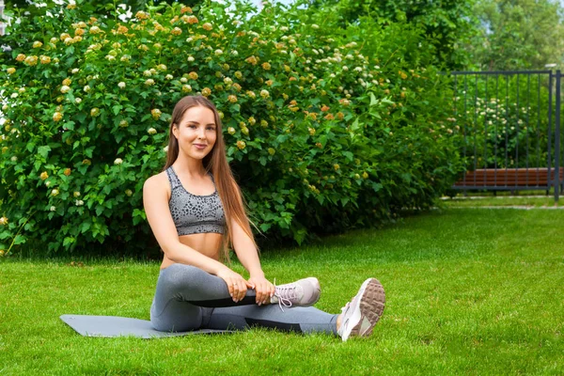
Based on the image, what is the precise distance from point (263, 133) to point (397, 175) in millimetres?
2866

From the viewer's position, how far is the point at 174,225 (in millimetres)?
4152

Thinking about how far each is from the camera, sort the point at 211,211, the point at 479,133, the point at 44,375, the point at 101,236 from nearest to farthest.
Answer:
the point at 44,375, the point at 211,211, the point at 101,236, the point at 479,133

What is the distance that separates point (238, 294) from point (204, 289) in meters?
0.15

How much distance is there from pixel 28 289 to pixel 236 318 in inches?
83.5

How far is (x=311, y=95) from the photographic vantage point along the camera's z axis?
8242mm

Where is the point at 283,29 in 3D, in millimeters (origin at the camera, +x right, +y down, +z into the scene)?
(13, -1472, 8250)

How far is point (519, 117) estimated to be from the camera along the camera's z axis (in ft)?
61.3

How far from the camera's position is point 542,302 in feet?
16.9

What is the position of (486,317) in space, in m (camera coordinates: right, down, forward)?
(1.08, 0.68, 4.68)

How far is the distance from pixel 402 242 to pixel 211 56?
267cm

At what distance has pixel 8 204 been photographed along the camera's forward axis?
7.50m

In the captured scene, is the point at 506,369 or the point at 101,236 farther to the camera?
the point at 101,236

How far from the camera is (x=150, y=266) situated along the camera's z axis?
6.74m

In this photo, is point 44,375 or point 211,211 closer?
point 44,375

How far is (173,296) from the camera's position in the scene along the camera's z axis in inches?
157

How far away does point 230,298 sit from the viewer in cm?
396

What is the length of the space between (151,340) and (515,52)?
3399 cm

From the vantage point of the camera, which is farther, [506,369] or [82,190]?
[82,190]

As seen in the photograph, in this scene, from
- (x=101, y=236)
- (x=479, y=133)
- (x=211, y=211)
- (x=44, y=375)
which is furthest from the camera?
(x=479, y=133)

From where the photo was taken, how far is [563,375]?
3.53 metres

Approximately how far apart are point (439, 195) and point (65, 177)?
21.5ft

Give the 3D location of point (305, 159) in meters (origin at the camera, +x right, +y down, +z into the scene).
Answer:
(0.20, -0.25, 7.70)
